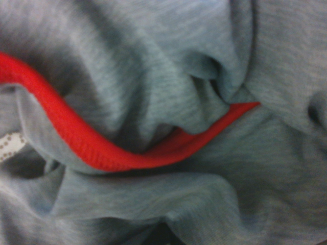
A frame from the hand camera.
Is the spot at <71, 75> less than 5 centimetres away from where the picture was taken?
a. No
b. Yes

a

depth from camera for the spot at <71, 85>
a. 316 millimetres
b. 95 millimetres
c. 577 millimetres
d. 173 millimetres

b

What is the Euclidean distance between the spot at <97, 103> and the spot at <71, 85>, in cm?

1.0 centimetres

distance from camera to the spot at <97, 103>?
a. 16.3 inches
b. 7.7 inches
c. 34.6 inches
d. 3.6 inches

d

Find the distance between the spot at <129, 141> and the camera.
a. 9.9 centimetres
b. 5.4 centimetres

a

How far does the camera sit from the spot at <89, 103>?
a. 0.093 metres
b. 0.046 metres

a

